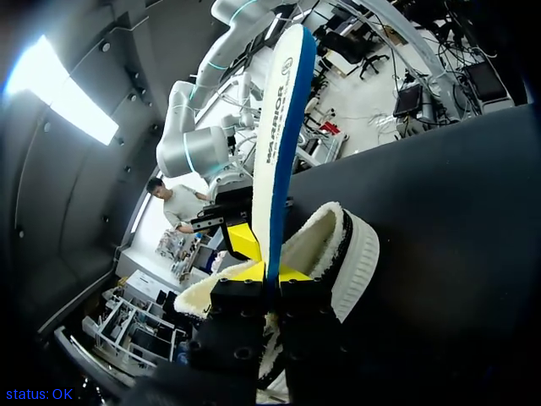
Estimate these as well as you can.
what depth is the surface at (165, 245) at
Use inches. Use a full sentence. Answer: The surface at (165, 245) has a depth from the camera of 150.4 inches.
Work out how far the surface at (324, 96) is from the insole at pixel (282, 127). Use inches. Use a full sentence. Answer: From the surface at (324, 96) to the insole at pixel (282, 127) it is 174.3 inches.
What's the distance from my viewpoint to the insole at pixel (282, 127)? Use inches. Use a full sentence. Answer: The camera sees the insole at pixel (282, 127) at a depth of 2.9 inches.
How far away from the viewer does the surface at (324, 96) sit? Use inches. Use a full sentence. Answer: Along the camera's viewing axis, the surface at (324, 96) is 141.9 inches out.
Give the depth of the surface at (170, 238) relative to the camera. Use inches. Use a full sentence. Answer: The camera's distance to the surface at (170, 238) comes out to 152.0 inches.
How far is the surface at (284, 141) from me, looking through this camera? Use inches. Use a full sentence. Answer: The surface at (284, 141) sits 2.9 inches from the camera.
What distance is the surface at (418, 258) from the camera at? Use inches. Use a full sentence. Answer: The depth of the surface at (418, 258) is 3.8 inches.
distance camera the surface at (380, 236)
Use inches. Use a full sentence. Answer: The camera depth at the surface at (380, 236) is 5.6 inches.
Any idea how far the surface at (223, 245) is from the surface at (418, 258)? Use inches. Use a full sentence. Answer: The distance from the surface at (223, 245) to the surface at (418, 258) is 62.8 inches.
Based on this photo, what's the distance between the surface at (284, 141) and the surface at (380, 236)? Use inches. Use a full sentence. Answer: A straight line from the surface at (284, 141) to the surface at (380, 236) would be 5.2 inches long.
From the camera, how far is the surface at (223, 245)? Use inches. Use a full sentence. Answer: The estimated depth of the surface at (223, 245) from the camera is 60.7 inches.
